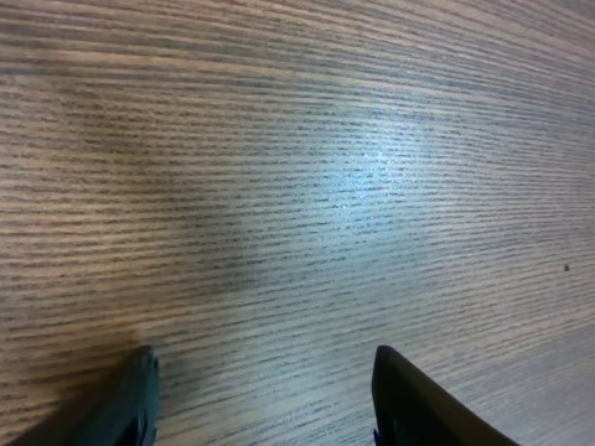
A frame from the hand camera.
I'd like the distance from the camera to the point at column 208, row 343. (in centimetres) 10.6 centimetres
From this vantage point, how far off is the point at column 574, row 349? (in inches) 9.2 inches
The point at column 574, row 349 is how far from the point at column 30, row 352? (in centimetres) 26.3 centimetres
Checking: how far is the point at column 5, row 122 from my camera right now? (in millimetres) 75 millimetres
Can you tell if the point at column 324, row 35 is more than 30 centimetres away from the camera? No
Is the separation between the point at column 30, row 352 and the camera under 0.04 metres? No
